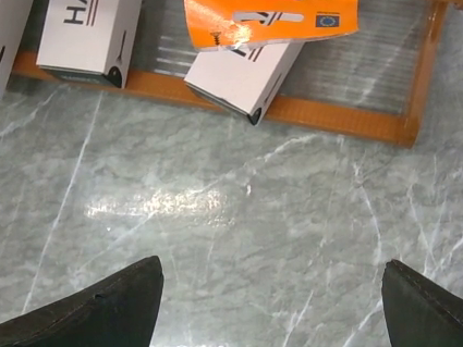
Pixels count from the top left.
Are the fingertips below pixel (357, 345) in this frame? no
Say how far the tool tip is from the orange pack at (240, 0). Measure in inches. 4.4 in
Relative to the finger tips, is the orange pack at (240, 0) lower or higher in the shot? higher
